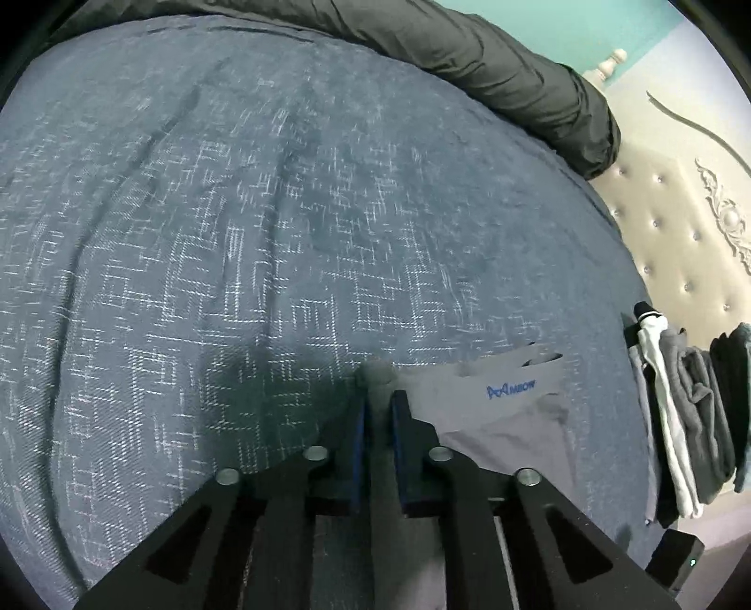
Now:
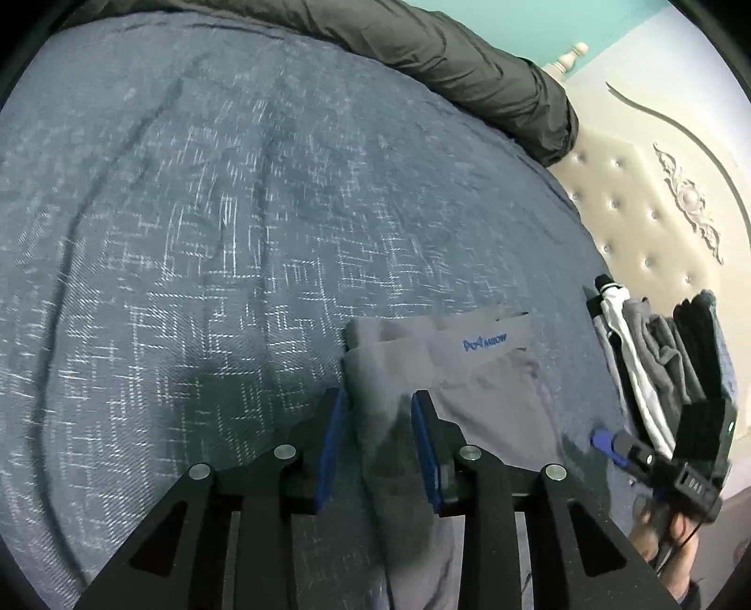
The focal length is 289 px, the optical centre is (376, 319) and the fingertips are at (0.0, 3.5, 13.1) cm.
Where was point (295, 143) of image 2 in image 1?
[317, 158]
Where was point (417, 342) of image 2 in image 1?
[436, 388]
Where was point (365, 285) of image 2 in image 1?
[383, 327]
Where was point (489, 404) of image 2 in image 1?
[510, 449]
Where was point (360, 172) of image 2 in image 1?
[388, 191]
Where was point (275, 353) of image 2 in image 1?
[277, 405]
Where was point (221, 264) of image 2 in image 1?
[222, 306]
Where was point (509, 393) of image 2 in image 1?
[532, 440]
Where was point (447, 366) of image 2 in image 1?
[467, 414]
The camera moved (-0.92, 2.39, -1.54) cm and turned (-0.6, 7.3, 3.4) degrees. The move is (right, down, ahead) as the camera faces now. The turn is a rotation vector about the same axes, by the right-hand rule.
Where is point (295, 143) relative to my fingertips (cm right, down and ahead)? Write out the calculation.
Match in image 1: (317, 158)
Lens distortion: too large to triangulate
Depth by eye ≈ 19.3 cm
Right of the camera ≈ -6.5 cm
Down from the camera ≈ -14.0 cm
Offset = (right, down, depth) − fingertips = (-6.5, -14.0, 19.3) − (0.0, 3.5, 13.1) = (-6.5, -17.5, 6.2) cm
Between the fingers? no
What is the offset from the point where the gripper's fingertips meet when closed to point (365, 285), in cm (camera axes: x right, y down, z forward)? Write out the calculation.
Match in image 1: (383, 327)
Lens distortion: small
Without the rotation = (383, 327) rotated by (0.6, -7.3, -3.4) degrees = (346, 325)
Shift in y = 325 − 285 = 40 px
Pixels from centre = 325 − 319 = 6 px
Depth = (focal length × move down − pixels from centre × move ahead) ÷ shift = (289 × 2.39 − 6 × (-1.54)) ÷ 40 = (690.71 − (-9.24)) ÷ 40 = 699.95 ÷ 40 = 17.5 cm
Right of the camera = (x − centre x) × depth ÷ focal length = (365 − 376) × 17.5 ÷ 289 = -0.7 cm
Down from the camera = (y − centre y) × depth ÷ focal length = (285 − 319) × 17.5 ÷ 289 = -2.1 cm
Offset = (right, down, depth) − fingertips = (-0.7, -2.1, 17.5) − (0.0, 3.5, 13.1) = (-0.7, -5.6, 4.4) cm
Between the fingers? no
